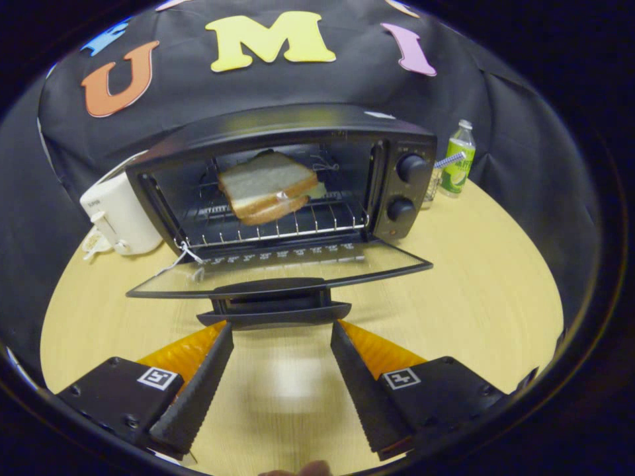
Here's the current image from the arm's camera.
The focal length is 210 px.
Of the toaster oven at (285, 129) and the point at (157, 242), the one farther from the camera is the point at (157, 242).
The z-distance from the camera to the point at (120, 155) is 39.4 cm.
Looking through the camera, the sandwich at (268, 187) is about 22.4 cm away.
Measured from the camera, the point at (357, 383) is 8.2 cm away.
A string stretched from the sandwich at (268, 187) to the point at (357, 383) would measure 21.9 cm.
